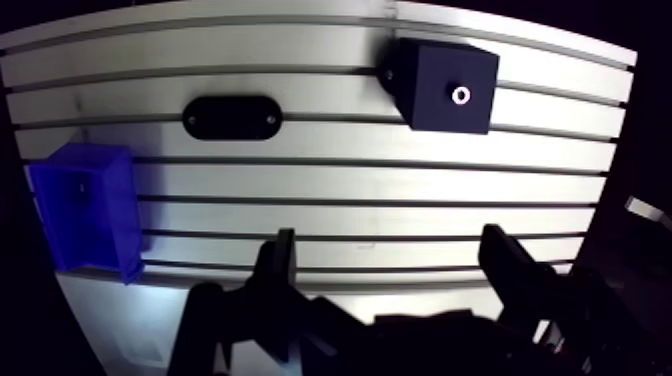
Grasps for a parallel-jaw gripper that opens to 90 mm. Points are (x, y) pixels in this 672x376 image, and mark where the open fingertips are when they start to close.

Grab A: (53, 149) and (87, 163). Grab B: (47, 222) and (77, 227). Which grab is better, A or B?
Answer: B

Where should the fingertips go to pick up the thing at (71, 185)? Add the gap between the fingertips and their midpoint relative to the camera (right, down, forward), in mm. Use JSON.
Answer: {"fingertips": [[93, 139], [93, 175]], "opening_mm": 43, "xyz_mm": [-244, -36, 357]}

